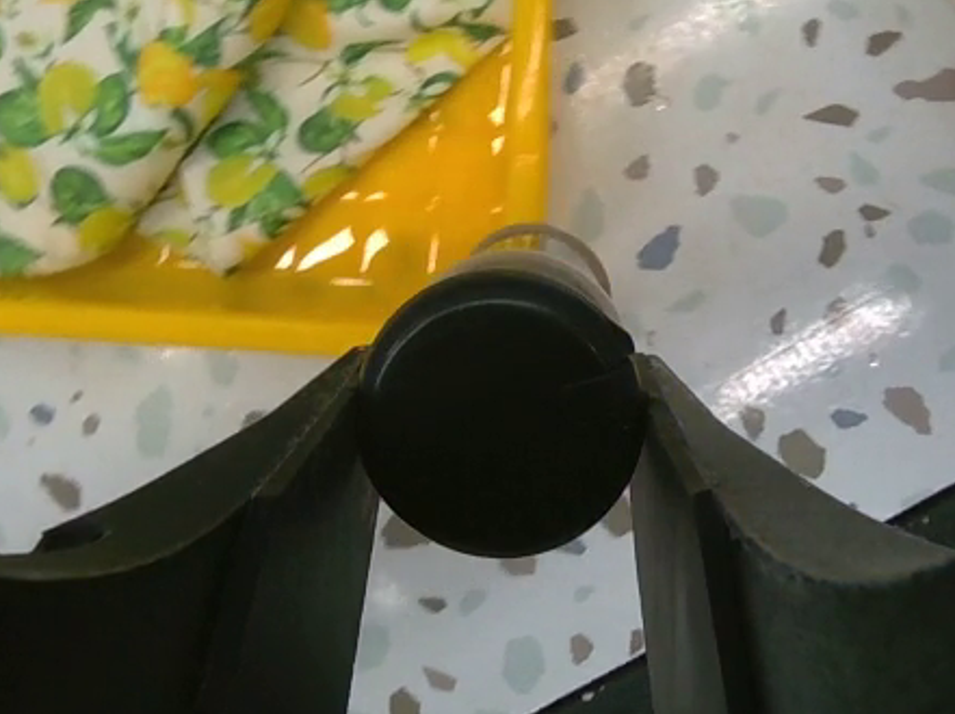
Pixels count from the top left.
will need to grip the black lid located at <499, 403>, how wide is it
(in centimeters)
About 4.0 cm across.
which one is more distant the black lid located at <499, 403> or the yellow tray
I think the yellow tray.
